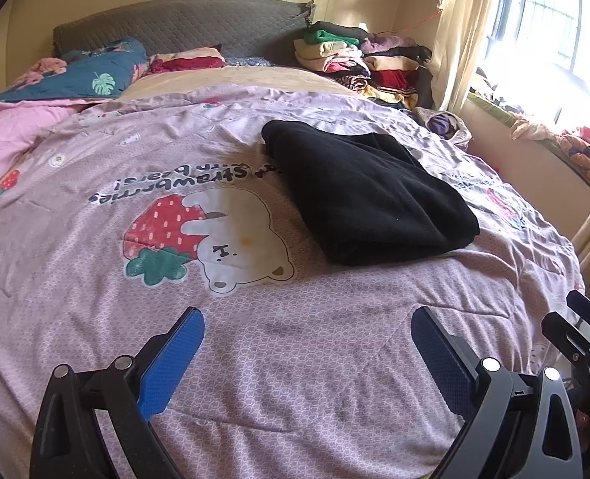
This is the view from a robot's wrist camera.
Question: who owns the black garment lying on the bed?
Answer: Can't tell who owns it from a photo.

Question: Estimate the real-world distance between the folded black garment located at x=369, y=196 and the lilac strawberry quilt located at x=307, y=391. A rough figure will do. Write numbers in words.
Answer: sixteen centimetres

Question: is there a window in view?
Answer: Yes, on the right.

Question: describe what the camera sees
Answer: A bed with a light purple cartoon-print cover and a folded black garment on it, with pillows and a pile of clothes toward the back, a window on the right, and gripper jaws in the foreground.

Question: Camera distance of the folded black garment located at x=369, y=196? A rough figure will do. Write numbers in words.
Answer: twenty-one centimetres

